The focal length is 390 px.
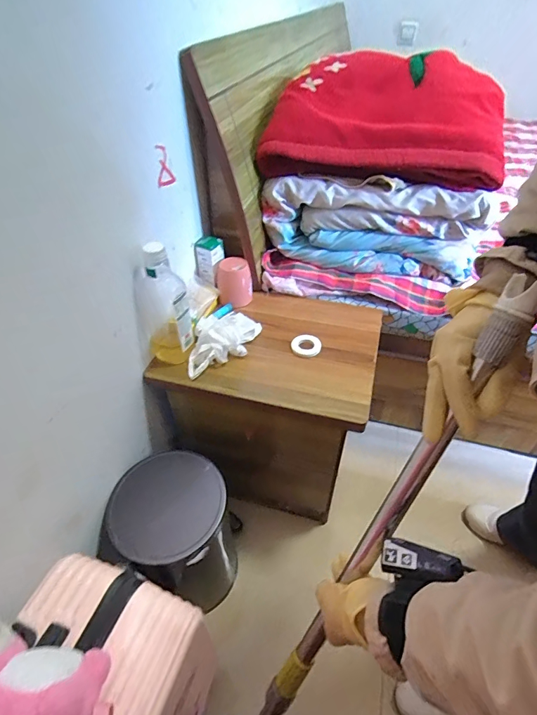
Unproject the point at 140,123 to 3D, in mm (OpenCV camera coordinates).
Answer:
(-215, -395, 658)

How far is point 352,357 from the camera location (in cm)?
81.7

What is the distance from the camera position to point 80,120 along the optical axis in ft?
1.679

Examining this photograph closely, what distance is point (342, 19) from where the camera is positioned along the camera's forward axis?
1.802m

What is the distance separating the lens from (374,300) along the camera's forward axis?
94.4cm

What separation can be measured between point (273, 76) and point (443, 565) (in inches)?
44.25

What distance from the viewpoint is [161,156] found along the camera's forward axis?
28.17 inches

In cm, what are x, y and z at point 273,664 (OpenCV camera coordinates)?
(1.4, 79.0, 100.3)

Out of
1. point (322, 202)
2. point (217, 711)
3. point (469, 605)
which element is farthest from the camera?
point (217, 711)

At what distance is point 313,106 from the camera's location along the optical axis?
88.1 cm

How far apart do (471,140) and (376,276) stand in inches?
12.94

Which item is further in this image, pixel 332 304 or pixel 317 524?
pixel 317 524

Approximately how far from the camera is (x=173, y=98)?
2.430 ft

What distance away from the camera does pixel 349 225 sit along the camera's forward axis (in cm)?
92.7

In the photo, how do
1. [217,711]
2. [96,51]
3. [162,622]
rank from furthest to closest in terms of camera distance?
[217,711] > [162,622] > [96,51]

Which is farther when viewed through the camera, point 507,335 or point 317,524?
point 317,524

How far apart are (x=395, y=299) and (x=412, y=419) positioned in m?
0.457

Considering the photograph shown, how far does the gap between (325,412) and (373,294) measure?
375 mm

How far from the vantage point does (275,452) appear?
34.35 inches

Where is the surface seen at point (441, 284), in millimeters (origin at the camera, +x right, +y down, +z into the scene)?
(429, -180, 967)

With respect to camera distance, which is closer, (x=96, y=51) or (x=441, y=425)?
(x=441, y=425)

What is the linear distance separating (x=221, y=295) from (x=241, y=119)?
15.02 inches

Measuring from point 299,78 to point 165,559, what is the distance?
1095 mm
